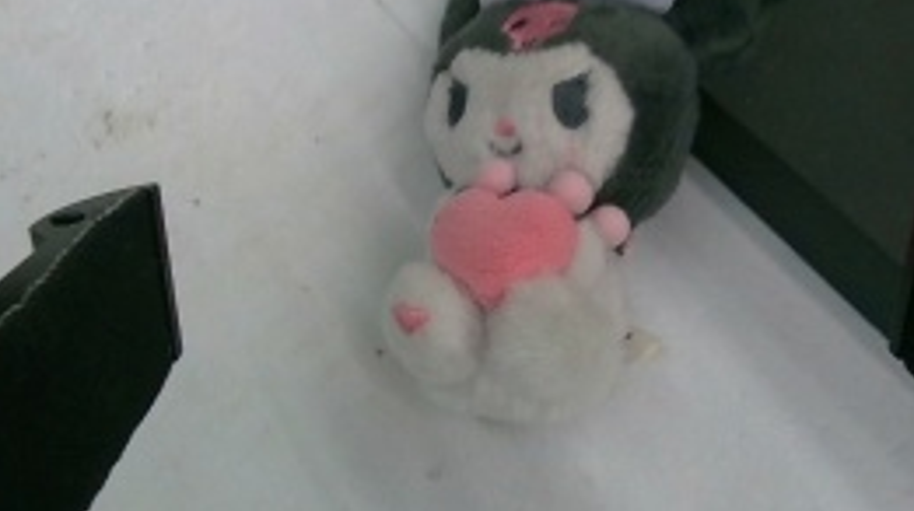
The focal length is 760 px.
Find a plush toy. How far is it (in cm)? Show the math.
Location: (579, 43)
Opposite edges: (426, 114), (672, 195)
Apparent size = √((672 - 426)² + (195 - 114)²) = 259 px
Physical size ≈ 6.0 cm
Depth = focal length · physical size / apparent size = 760 · 6.0 / 259 = 17.6 cm
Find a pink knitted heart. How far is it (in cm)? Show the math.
Location: (506, 239)
Opposite edges: (443, 268), (561, 206)
Apparent size = √((561 - 443)² + (268 - 206)²) = 133 px
Physical size ≈ 2.7 cm
Depth = focal length · physical size / apparent size = 760 · 2.7 / 133 = 15.4 cm
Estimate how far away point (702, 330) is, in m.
0.20
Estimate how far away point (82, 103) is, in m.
0.23
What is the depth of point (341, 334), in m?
0.20
